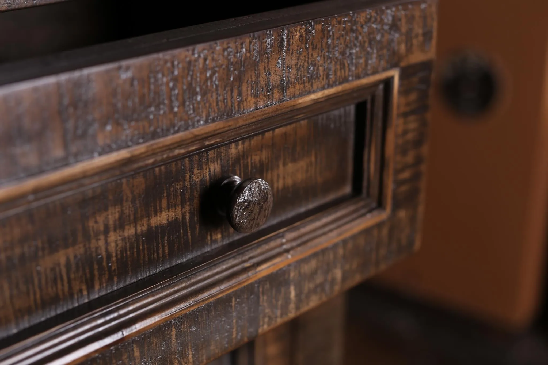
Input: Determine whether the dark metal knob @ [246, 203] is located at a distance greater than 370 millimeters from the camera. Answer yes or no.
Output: Yes
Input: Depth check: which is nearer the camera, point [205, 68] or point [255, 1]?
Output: Point [205, 68]
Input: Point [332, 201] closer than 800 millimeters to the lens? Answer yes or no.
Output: Yes
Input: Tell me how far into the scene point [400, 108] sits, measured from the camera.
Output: Approximately 619 millimeters
